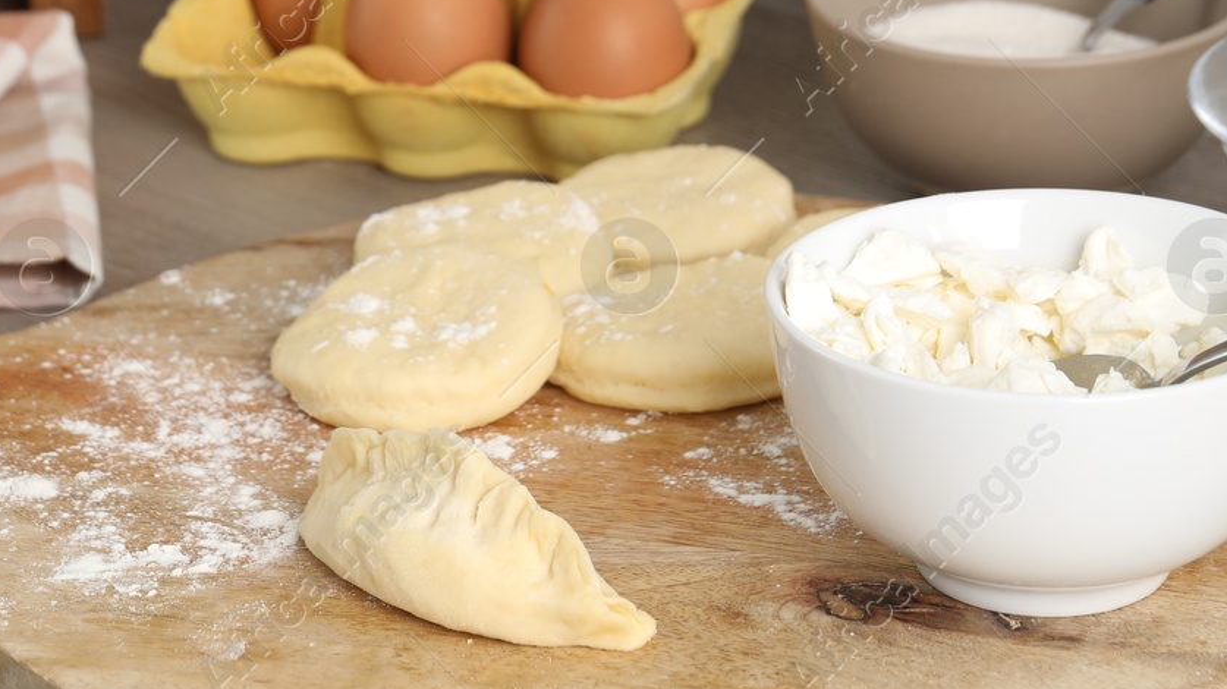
1. How far away from the viewer does the beige ceramic bowl at <1013, 96> sit?
about 891 mm
2. Pixel <238, 361> is it farther from camera than pixel <828, 408>? Yes or no?
yes
3. Identify whichever of pixel <444, 91> and the cottage cheese at <993, 314> lies farther from the camera.
pixel <444, 91>
4. Straight-line distance, the beige ceramic bowl at <1013, 96> to the white ceramic bowl at <1040, 450>?
about 211 mm
5. What depth does the camera see the white ceramic bowl at <1040, 450> at?
about 695 mm
6. Tell me the distance from the viewpoint to pixel <1038, 236>.
about 780 mm
7. In three-dimensional space, how far apart are the cottage cheese at <993, 314> and pixel <1038, 236>?
about 40 mm
8. Measure the straight-line distance from pixel <238, 361> to pixel <828, 408>.
about 188 mm
